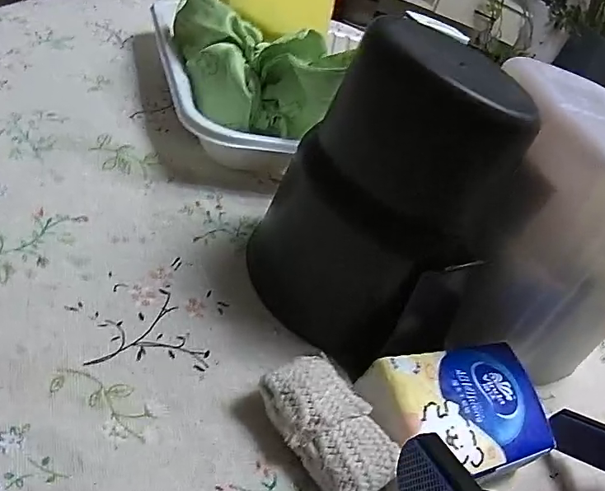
Which lies at the greater depth: the white tray @ 190,113 or the point at 442,158?
white tray @ 190,113
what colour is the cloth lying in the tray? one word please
green
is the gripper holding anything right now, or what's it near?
it doesn't seem to be holding anything, but its jaws are close to the tissue packet.
Give me the depth of the point at 593,403. (Unit: m) Roughly is fine. Number only.
0.25
Find the distance between the black cylindrical container @ 388,195 and the beige knitted cloth @ 326,430. (Unit: m) Roughly is fine. Number only.
0.08
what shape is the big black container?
it's roughly cylindrical, with a flat round top.
